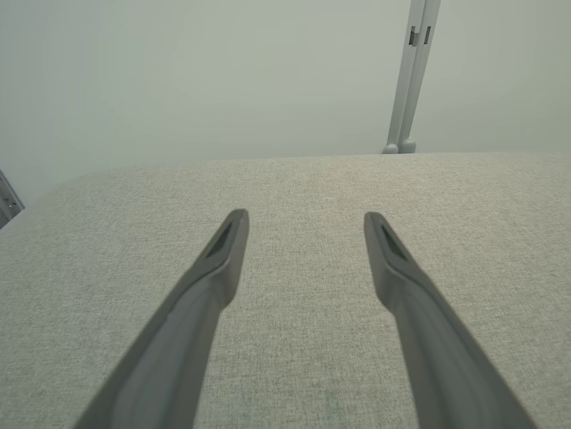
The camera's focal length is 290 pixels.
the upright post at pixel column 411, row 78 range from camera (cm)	61.9
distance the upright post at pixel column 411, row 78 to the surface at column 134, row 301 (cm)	67.0
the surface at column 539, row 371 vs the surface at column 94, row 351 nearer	surface at column 539, row 371
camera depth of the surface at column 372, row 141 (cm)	69.9
